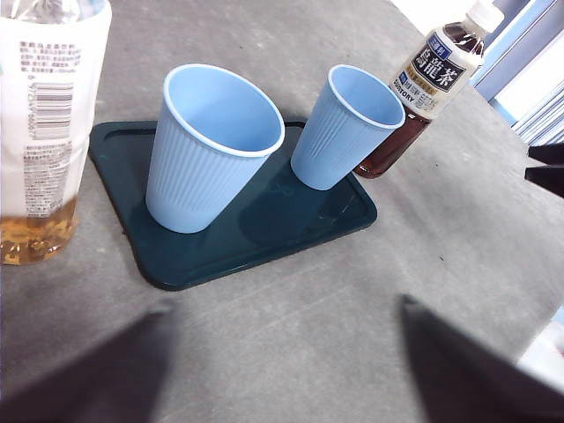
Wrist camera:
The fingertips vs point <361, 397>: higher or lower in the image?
higher
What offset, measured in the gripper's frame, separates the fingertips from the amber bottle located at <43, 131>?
116mm left, 40mm up and 85mm forward
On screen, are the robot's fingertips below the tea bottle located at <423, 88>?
yes
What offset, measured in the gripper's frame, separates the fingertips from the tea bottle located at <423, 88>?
139mm right, 45mm up and 332mm forward
